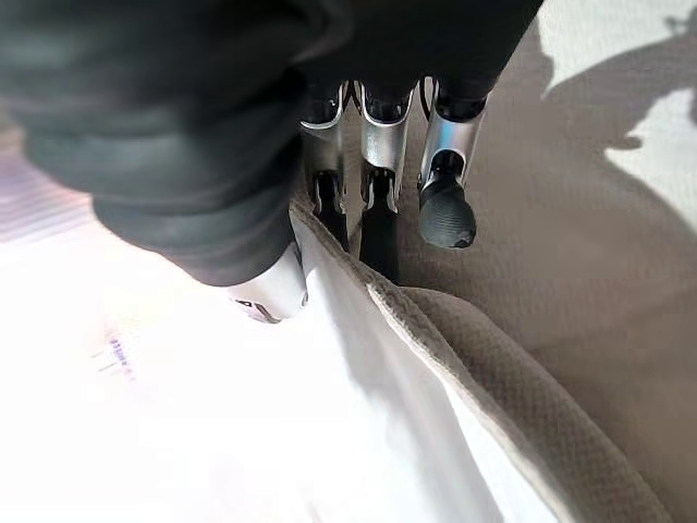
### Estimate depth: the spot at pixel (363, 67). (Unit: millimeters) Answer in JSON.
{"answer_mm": 77}

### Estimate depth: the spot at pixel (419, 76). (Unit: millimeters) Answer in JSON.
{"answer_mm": 85}

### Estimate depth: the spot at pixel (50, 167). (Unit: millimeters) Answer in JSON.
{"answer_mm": 56}

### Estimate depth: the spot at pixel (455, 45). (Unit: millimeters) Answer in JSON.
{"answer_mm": 73}

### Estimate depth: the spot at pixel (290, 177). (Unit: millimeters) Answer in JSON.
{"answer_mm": 73}

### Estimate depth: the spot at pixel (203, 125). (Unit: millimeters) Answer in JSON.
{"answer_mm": 52}

